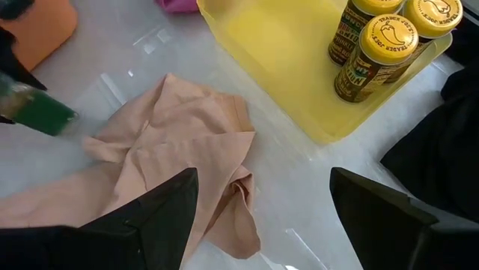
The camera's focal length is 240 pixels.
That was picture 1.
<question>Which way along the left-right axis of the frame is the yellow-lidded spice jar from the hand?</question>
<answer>right</answer>
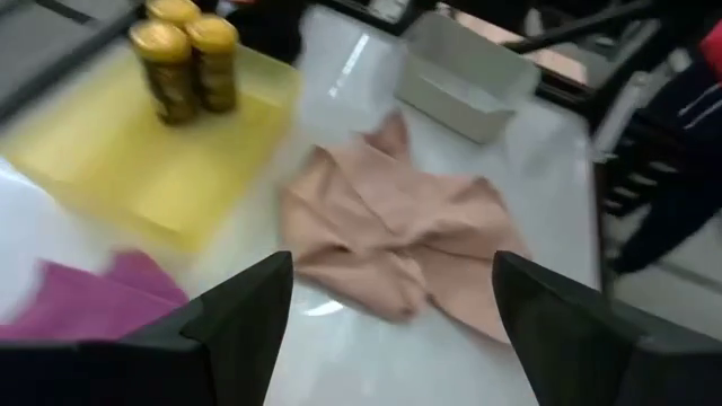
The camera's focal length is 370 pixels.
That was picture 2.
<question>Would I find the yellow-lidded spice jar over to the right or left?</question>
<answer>left</answer>
